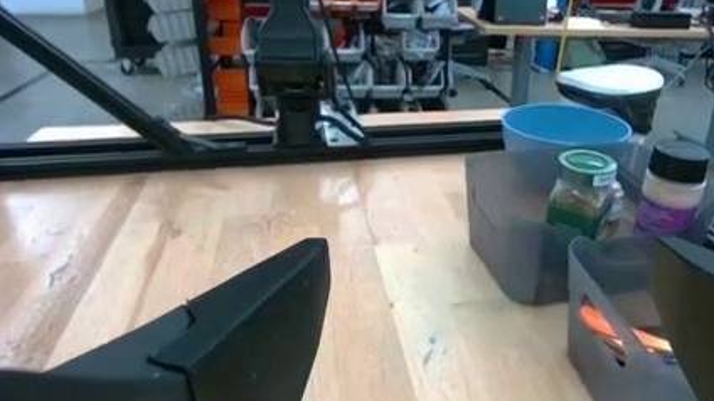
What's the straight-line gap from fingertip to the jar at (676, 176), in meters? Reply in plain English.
Roughly 0.374 m.
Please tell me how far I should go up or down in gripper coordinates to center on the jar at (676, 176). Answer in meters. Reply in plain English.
It's 0.106 m down.
